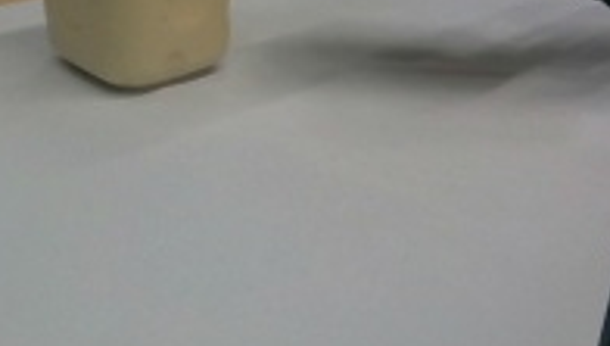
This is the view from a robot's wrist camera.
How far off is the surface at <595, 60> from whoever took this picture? roughly 45.9 cm
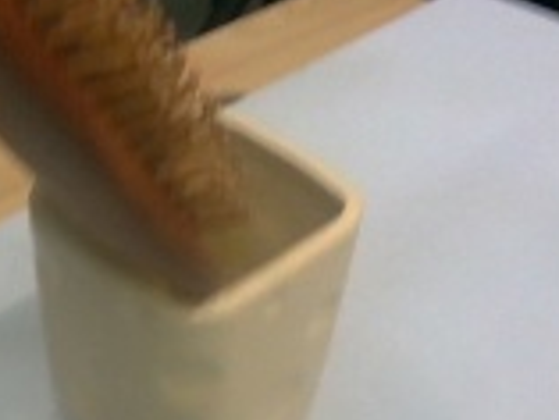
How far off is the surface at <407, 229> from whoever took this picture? roughly 40.9 cm
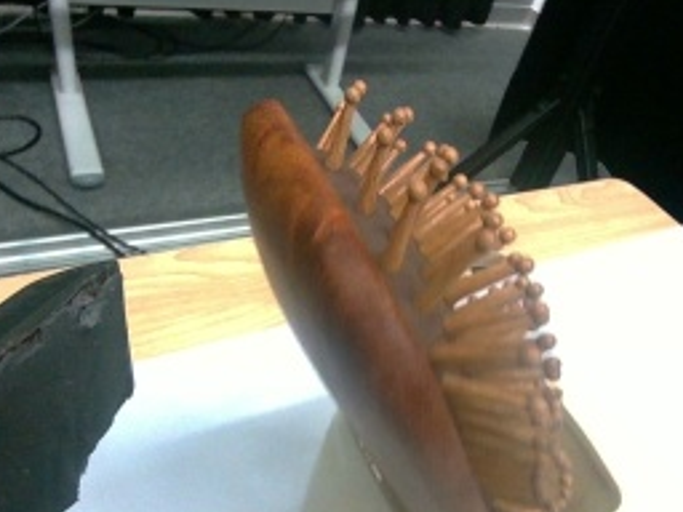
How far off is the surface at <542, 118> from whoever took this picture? roughly 142.9 cm
